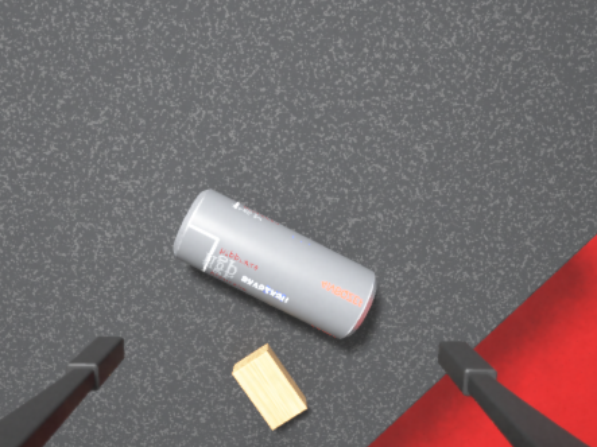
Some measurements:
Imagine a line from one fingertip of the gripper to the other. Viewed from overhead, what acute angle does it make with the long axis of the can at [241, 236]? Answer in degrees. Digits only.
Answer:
26
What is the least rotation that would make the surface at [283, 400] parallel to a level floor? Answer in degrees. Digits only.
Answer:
0
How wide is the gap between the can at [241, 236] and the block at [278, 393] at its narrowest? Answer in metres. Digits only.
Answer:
0.034
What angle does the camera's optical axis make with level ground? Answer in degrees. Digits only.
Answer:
85
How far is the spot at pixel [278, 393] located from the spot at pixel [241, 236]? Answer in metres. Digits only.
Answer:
0.125
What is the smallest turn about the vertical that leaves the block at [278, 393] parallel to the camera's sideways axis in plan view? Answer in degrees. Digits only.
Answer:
56
